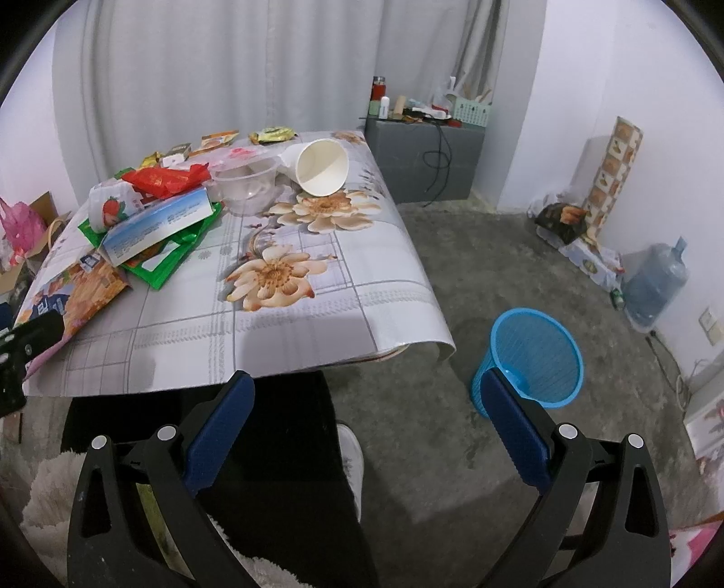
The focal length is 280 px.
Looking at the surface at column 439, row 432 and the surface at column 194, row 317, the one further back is the surface at column 439, row 432.
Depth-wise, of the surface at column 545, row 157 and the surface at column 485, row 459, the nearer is the surface at column 485, row 459.
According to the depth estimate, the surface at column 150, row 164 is 17 in from the camera.
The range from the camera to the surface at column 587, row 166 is 45 in.
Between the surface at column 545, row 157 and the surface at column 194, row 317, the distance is 63 in.
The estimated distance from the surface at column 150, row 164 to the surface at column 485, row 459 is 41 in.
